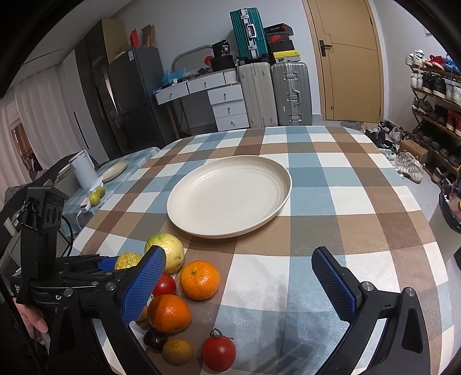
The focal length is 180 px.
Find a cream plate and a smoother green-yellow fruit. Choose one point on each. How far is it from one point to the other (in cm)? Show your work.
Cream plate: pixel (229, 197), depth ~ 28.9 cm
Smoother green-yellow fruit: pixel (173, 247), depth ~ 18.1 cm
Offset across the image ~ 8.1 cm
Depth offset = 28.9 - 18.1 = 10.8 cm
Distance = sqrt(offset across the image**2 + depth offset**2) = sqrt(8.1**2 + 10.8**2) = 13.5 cm
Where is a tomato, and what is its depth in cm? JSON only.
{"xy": [218, 349], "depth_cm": 10.2}
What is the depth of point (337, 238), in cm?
18.9
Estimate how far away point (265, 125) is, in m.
1.69
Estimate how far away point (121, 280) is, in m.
0.07
